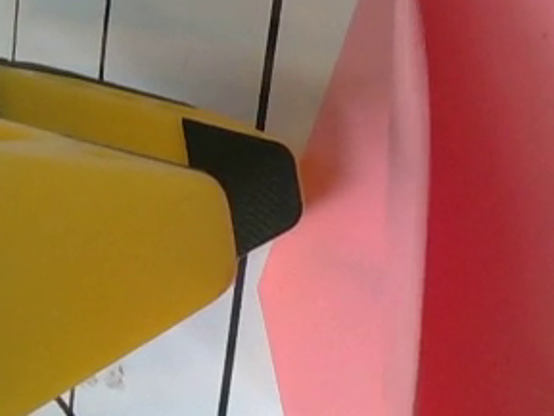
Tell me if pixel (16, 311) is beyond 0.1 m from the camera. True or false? False
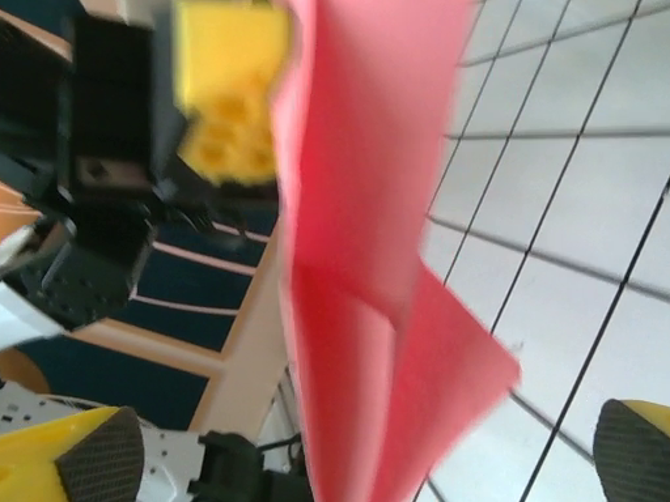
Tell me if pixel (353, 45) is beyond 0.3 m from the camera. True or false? False
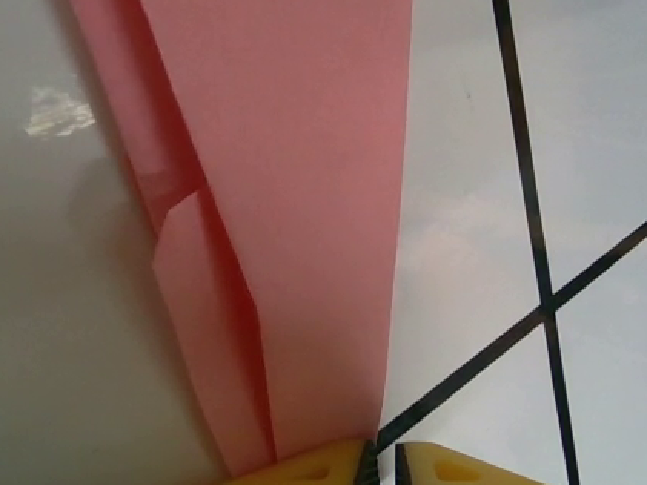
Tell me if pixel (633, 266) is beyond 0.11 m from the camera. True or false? True
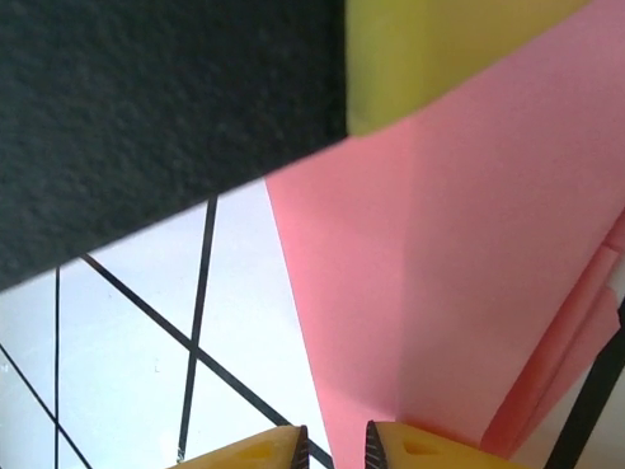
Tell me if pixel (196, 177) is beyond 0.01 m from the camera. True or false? True
